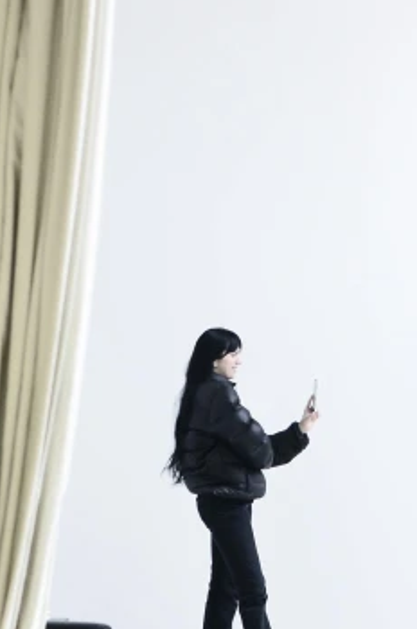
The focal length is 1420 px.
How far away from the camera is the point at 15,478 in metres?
3.23

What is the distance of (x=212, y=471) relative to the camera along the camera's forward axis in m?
5.69

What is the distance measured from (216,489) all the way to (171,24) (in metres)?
2.42

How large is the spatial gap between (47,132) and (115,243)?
3.46 meters

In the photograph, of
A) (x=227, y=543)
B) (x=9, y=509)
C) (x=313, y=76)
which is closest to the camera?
(x=9, y=509)

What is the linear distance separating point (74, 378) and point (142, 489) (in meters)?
3.48

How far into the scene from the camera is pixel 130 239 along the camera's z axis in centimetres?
681

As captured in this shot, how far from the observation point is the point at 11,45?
3367 millimetres

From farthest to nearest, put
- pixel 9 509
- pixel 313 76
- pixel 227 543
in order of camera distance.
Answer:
pixel 313 76
pixel 227 543
pixel 9 509

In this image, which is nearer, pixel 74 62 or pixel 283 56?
pixel 74 62

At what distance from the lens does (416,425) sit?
656 centimetres

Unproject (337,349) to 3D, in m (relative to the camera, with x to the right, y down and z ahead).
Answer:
(0.60, 0.17, 6.65)

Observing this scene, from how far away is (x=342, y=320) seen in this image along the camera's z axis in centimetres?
665

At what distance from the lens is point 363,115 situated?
6.72m

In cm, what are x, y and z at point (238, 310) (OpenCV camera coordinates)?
(14, -2, 672)

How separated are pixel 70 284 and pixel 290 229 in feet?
11.4

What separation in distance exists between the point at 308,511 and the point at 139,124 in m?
2.02

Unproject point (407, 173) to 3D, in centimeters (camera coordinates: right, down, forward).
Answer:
(94, -66, 667)

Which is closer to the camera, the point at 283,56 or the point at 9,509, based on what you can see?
the point at 9,509

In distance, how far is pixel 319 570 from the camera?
658 cm

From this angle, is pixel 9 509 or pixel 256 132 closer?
pixel 9 509

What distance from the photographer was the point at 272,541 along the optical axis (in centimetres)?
664

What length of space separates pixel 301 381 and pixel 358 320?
40 centimetres
